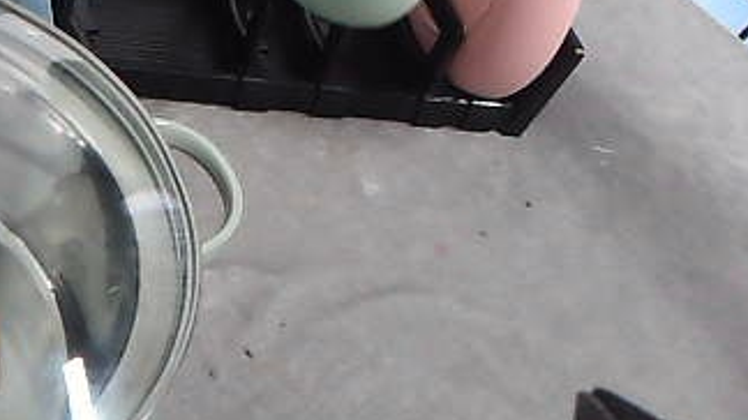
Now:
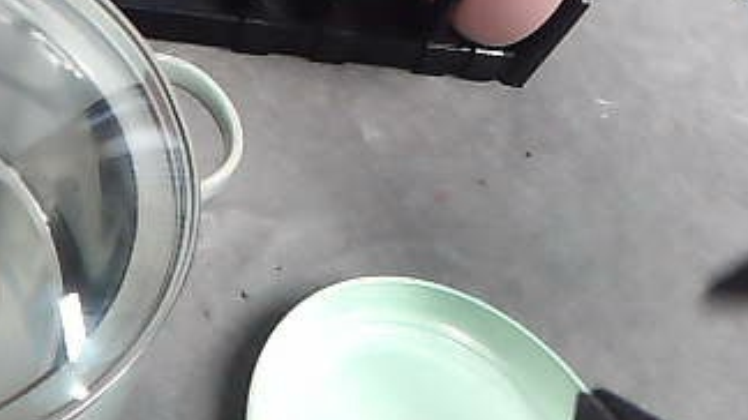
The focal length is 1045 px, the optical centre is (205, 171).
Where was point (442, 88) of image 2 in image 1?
[440, 140]
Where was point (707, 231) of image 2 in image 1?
[711, 277]
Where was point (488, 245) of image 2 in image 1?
[491, 297]
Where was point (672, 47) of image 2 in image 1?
[669, 93]
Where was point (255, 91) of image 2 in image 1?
[254, 147]
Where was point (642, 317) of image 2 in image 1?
[649, 365]
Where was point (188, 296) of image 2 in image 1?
[192, 356]
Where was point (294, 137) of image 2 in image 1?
[295, 193]
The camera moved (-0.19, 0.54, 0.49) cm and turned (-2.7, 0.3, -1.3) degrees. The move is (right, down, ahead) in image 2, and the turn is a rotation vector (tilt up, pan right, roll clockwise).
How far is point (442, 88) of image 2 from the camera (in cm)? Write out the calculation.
Match in image 1: (440, 140)
Lens distortion: small
Without the rotation = (440, 140) rotated by (2.7, -0.3, 1.3) degrees = (436, 96)
Parallax in y = 96 - 88 = 8 px, too small to triangulate
Estimated depth ≈ 68.9 cm
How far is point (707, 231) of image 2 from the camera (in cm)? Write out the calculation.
Match in image 1: (711, 277)
Lens distortion: small
Without the rotation = (711, 277) rotated by (2.7, -0.3, 1.3) degrees = (700, 239)
Parallax in y = 239 - 231 = 8 px, too small to triangulate
Estimated depth ≈ 68.6 cm
